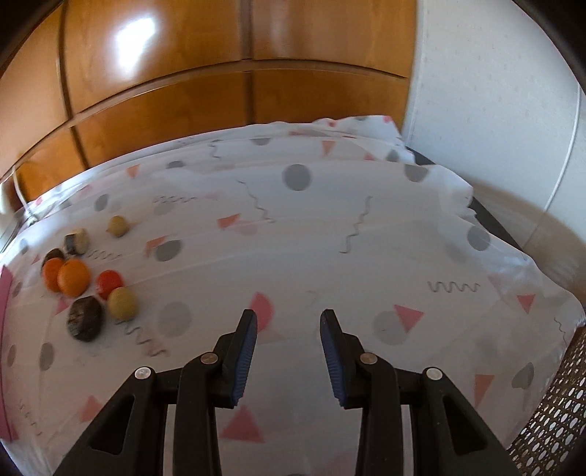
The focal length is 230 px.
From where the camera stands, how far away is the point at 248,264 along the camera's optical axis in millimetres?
188

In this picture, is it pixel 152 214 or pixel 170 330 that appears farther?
pixel 152 214

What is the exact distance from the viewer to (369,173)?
21.9cm

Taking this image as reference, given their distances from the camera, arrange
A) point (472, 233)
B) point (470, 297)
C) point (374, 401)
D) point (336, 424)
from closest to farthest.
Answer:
1. point (374, 401)
2. point (336, 424)
3. point (470, 297)
4. point (472, 233)

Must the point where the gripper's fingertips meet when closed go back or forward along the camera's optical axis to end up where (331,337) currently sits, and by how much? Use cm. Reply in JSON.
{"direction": "back", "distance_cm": 4.0}

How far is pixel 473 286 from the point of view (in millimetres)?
168

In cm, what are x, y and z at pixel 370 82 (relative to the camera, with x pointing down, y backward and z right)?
(-37.5, -36.1, 18.0)

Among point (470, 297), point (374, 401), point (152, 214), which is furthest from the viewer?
point (152, 214)

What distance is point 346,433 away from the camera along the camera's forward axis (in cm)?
9.9

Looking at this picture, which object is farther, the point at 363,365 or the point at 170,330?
the point at 170,330

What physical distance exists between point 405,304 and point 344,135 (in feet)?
0.998

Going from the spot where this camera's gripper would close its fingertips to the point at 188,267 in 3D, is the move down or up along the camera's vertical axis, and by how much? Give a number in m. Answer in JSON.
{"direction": "up", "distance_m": 0.025}

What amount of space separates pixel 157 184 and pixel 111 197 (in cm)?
8.6

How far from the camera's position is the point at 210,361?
0.071 m

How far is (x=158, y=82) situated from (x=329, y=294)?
448 mm

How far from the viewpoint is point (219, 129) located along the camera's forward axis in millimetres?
377

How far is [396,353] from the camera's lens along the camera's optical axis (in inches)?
5.27

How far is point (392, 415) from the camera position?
0.045 meters

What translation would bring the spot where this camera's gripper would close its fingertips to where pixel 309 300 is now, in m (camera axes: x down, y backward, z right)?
(-0.003, -0.037, 0.015)

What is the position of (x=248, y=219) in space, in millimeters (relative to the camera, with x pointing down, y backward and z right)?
(-37, -230, -41)

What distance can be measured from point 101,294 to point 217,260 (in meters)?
0.115

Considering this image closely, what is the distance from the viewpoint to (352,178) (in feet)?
0.734

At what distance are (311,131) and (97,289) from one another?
0.393m

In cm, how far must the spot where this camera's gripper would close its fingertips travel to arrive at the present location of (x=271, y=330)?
2.8

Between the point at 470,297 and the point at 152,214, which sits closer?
the point at 470,297

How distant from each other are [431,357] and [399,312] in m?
0.045

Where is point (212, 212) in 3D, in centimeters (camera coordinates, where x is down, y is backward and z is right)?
(-4.8, -24.0, -8.5)
